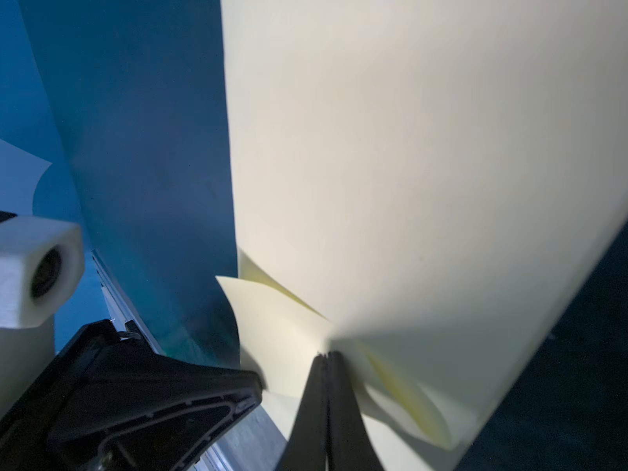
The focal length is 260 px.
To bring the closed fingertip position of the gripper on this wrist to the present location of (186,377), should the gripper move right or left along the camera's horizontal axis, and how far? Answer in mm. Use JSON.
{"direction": "left", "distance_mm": 61}

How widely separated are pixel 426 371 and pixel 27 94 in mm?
567

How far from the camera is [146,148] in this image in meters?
0.154

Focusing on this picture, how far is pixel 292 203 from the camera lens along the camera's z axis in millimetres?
80

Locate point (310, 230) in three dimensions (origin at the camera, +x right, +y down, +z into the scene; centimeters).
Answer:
(-0.1, -0.2, 7.9)

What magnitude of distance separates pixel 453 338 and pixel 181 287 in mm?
186

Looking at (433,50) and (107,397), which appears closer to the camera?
(433,50)

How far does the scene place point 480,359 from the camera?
5.8 centimetres

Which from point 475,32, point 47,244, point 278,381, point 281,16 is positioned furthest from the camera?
point 278,381

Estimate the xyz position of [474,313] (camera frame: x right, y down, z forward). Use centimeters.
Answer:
(3.4, 1.5, 5.5)

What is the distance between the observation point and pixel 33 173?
411 mm

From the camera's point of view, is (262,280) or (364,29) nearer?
(364,29)

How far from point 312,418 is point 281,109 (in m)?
0.072

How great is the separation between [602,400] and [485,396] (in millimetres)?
20

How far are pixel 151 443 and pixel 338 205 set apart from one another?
14.6 cm

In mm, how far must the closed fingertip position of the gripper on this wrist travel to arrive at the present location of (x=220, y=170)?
80

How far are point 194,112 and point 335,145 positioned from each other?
0.236ft

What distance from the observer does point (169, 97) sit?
0.372ft

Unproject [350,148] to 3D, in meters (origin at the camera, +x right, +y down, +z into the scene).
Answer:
(0.009, -0.019, 0.059)

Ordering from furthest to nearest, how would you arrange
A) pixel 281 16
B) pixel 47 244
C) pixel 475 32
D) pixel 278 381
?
pixel 278 381 → pixel 47 244 → pixel 281 16 → pixel 475 32

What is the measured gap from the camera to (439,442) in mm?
75

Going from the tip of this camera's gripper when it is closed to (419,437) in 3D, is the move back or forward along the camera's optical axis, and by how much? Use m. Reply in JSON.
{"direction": "back", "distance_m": 0.034}

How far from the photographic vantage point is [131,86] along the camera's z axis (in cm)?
14.0

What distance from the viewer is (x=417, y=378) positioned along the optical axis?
0.071 metres

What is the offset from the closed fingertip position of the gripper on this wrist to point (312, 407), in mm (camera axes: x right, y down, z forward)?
(-2, -7, -32)

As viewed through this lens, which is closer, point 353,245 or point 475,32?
point 475,32

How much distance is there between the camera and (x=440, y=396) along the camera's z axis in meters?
0.068
